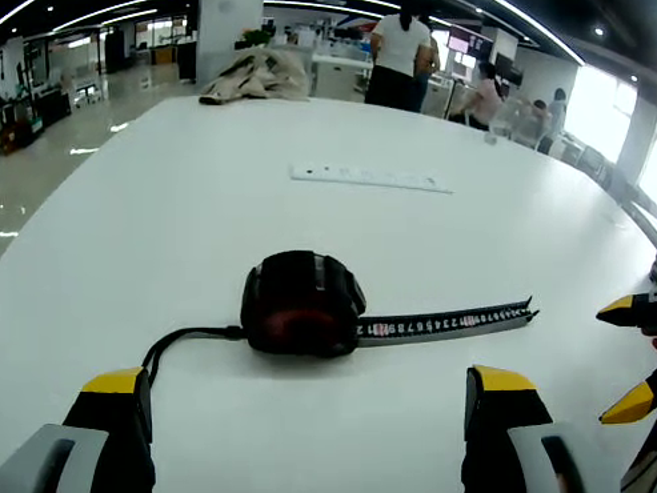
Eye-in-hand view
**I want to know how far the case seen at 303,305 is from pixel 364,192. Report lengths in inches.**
approximately 11.6 in

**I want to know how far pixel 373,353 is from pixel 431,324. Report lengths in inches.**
approximately 2.5 in

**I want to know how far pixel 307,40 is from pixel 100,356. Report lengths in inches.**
approximately 242.2 in

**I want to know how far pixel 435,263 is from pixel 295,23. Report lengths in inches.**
approximately 254.0 in

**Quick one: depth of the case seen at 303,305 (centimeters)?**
approximately 17.2 cm

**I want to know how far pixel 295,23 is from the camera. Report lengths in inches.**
approximately 181.6 in

